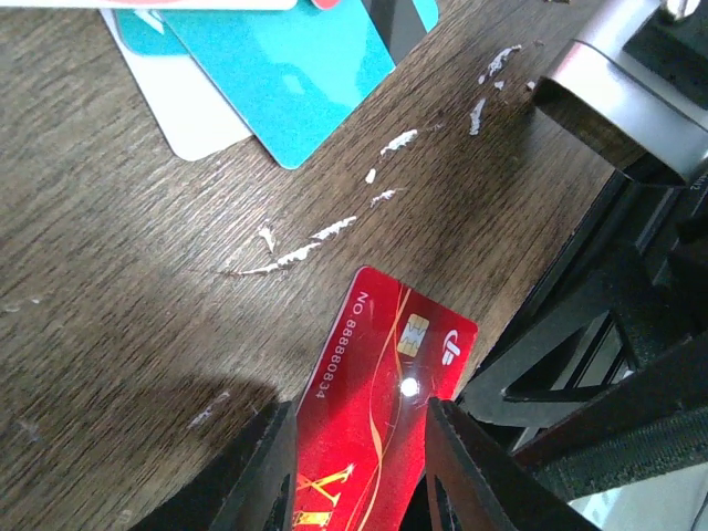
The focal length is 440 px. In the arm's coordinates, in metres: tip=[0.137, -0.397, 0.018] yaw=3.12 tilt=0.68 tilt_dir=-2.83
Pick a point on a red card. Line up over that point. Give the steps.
Red card: at (396, 351)
Where the gripper would land: (329, 404)
Offset right in the picture: about 0.022 m
Offset up in the picture: about 0.008 m
Picture right, in the arm's axes = (cos(yaw), sin(yaw)) = (cos(3.12), sin(3.12)) = (-1.000, 0.022)
Picture up, in the arm's axes = (-sin(yaw), cos(yaw)) = (-0.022, -1.000)
Move = offset right * picture right + offset up * picture up = 0.022 * (-1.000, 0.022) + 0.008 * (-0.022, -1.000) = (-0.022, -0.008) m
Goal = tip + move = (0.137, -0.397) + (-0.022, -0.008) = (0.115, -0.405) m
Distance to move = sqrt((-0.022)^2 + (-0.008)^2) = 0.023 m
Lined up to begin with (within 0.02 m)? 0.023 >= 0.02, so no
